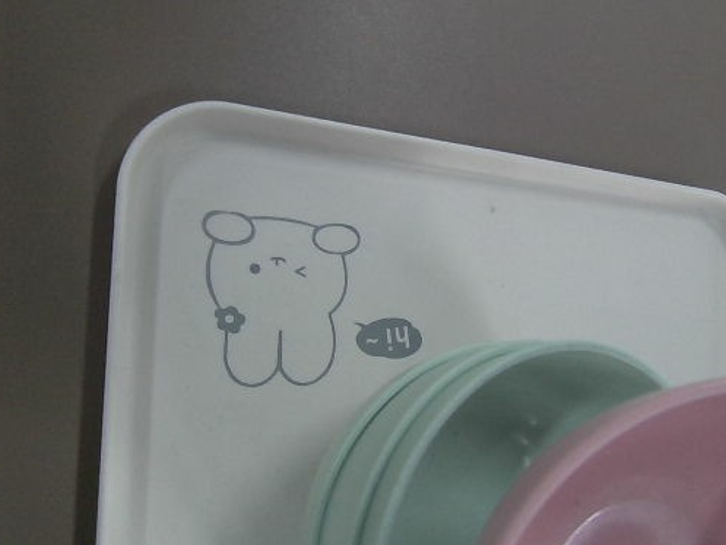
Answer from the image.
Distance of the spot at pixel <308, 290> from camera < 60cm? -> Yes
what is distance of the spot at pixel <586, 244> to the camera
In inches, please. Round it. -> 12in
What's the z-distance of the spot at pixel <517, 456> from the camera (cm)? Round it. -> 26cm
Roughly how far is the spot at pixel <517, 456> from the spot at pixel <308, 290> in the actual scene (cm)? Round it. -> 10cm
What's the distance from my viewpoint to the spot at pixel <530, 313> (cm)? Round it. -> 30cm
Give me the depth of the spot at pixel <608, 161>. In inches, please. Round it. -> 13in
